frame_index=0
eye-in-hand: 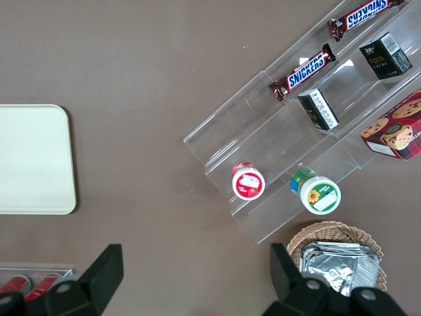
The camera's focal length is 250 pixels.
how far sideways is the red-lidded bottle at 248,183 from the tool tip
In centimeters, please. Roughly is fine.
Best guess: 7 cm right.
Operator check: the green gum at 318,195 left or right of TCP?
Confirmed: right.
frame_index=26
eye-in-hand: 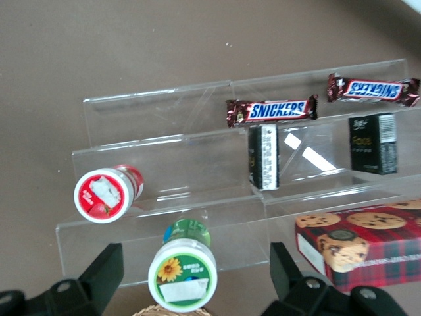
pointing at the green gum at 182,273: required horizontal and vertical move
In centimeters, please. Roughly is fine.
Just 1 cm left and 4 cm down.
